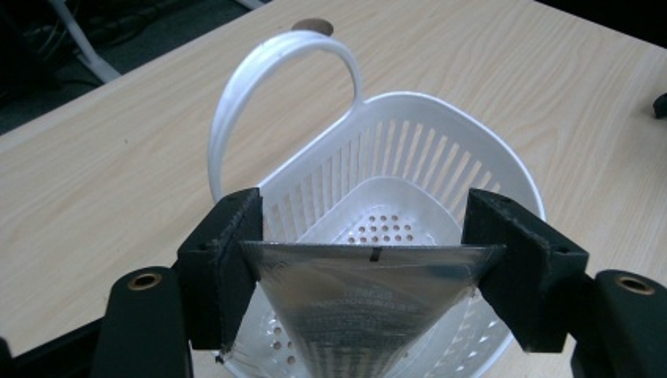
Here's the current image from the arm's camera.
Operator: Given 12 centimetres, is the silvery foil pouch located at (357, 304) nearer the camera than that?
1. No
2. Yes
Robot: 2. Yes
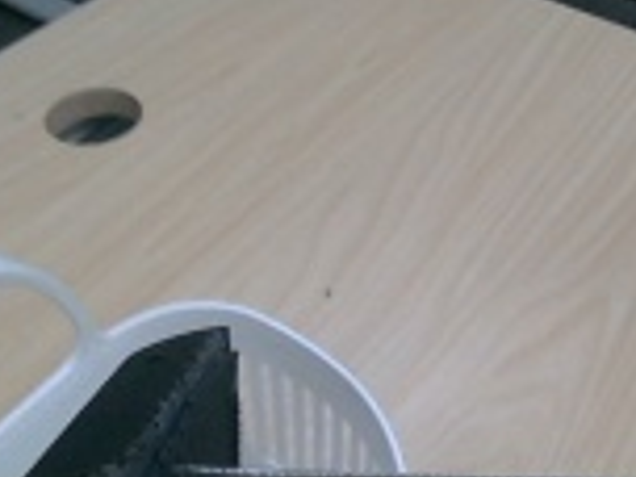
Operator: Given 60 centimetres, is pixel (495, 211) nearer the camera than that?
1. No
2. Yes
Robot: 2. Yes
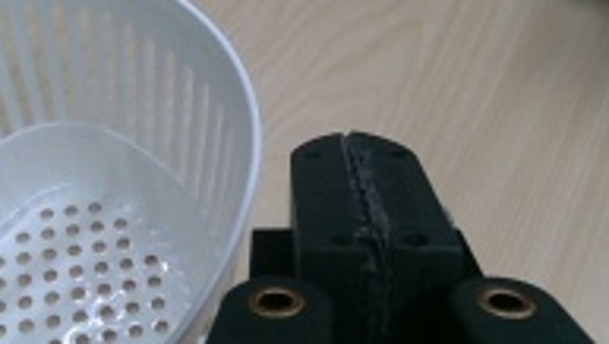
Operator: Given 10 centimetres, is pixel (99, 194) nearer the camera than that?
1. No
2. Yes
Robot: 1. No
